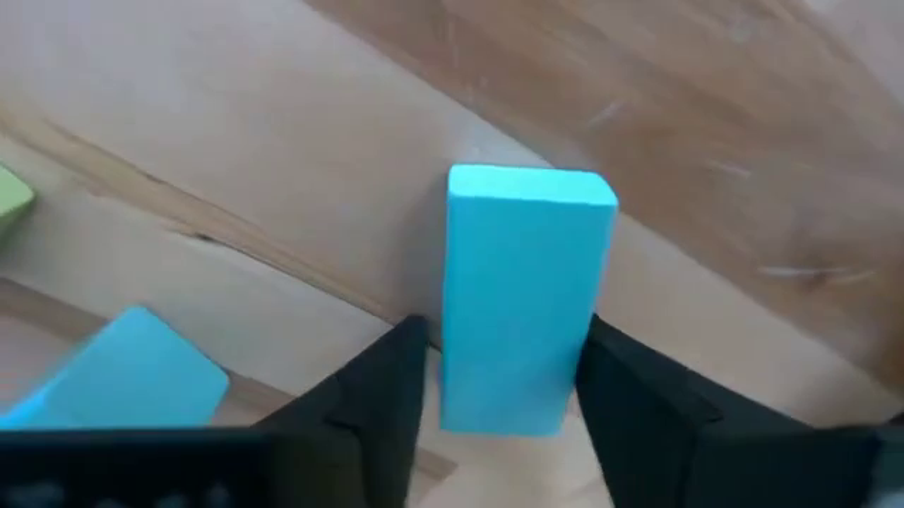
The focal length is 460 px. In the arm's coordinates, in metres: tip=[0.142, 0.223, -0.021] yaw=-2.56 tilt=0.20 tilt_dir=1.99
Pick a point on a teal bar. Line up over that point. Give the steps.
Teal bar: pixel (521, 288)
Where the gripper would land: (505, 333)
Offset right in the image ≈ 0.000 m
Offset up in the image ≈ 0.022 m
Image right, in the arm's axes = (cos(yaw), sin(yaw)) = (cos(-2.56), sin(-2.56)) = (-0.836, -0.549)
Image up, in the arm's axes = (-sin(yaw), cos(yaw)) = (0.549, -0.836)
Move = offset right × image right + offset up × image up = 0.000 × (-0.836, -0.549) + 0.022 × (0.549, -0.836) = (0.012, -0.018) m
Target = tip + move = (0.142, 0.223) + (0.012, -0.018) = (0.154, 0.205) m
Length of the move = √(0.012² + (-0.018)²) = 0.022 m
Already lined up (within 0.02 m)? 0.022 ≥ 0.02, so no
